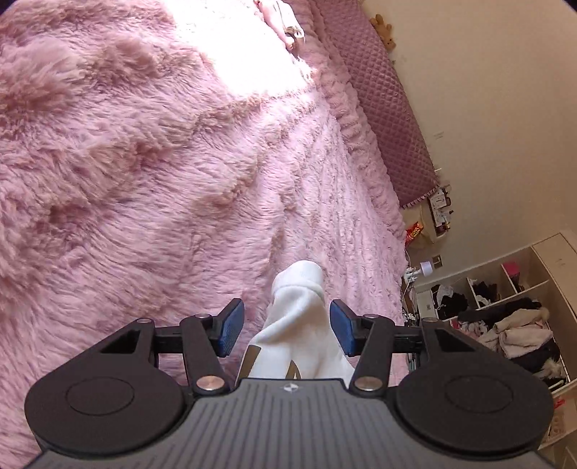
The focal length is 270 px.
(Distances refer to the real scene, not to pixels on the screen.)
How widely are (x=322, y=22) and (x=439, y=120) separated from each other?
1.17 m

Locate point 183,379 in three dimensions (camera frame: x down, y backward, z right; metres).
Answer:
(0.075, -0.125, -0.058)

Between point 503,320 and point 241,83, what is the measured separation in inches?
102.90

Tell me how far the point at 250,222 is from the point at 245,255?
0.04 m

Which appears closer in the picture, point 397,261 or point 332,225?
point 332,225

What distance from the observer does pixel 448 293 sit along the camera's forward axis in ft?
8.32

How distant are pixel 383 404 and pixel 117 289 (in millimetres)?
119

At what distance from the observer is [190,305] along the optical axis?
0.15 meters

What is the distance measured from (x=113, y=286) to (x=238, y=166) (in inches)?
6.29

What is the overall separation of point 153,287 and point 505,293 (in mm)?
3314

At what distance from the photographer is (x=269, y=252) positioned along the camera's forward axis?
0.24m

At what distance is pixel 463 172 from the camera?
193.6cm

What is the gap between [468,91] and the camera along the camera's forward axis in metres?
1.54

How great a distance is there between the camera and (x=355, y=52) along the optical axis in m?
1.40

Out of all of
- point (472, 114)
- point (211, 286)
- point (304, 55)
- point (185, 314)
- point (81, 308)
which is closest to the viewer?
point (81, 308)

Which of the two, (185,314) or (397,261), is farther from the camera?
(397,261)

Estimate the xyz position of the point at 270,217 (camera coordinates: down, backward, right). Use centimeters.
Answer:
(-2.5, -26.7, -1.9)

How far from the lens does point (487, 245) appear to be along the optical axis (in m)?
2.27

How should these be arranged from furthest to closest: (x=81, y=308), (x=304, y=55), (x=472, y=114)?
(x=472, y=114), (x=304, y=55), (x=81, y=308)

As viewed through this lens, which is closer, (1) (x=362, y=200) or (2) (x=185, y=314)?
(2) (x=185, y=314)

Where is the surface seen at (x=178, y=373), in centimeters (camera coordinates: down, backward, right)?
(7.1, -12.5, -6.0)

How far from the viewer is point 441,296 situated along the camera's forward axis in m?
2.54

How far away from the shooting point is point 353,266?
0.55 meters
